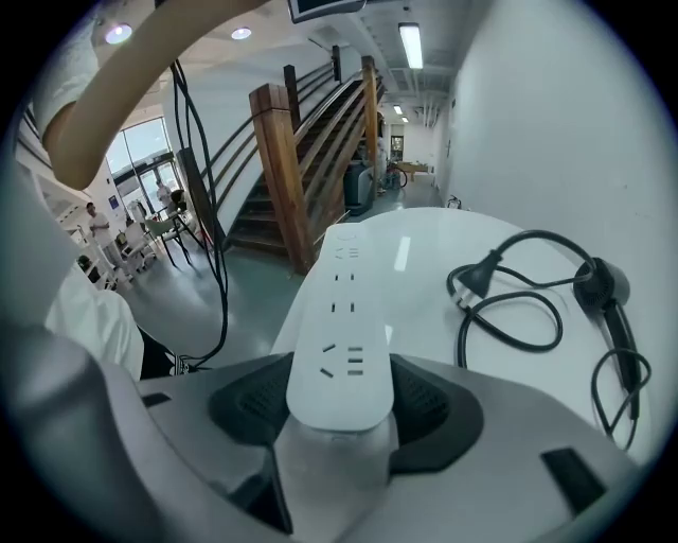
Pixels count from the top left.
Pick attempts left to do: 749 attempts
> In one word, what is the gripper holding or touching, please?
Powerstrip
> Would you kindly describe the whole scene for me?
The view shows a bright indoor space with white walls, a grey floor and a wooden staircase in the middle. In the foreground, gripper jaws are at a white power strip, and a black corded device with a plug lies on a white table to the right. A few people and some chairs can be seen in the background on the left, near large windows.
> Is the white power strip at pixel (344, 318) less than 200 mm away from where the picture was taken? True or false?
true
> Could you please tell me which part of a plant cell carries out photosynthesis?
The chloroplast
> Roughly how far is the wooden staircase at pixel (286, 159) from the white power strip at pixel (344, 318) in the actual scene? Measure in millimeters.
The white power strip at pixel (344, 318) lies at a distance from the wooden staircase at pixel (286, 159) of about 998 mm.
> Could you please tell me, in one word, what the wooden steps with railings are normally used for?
Climbing
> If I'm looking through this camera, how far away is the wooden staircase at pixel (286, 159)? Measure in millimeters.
The estimated depth of the wooden staircase at pixel (286, 159) from the camera is 762 mm.
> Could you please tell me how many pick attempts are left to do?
There are 749 pick attempts left to do.
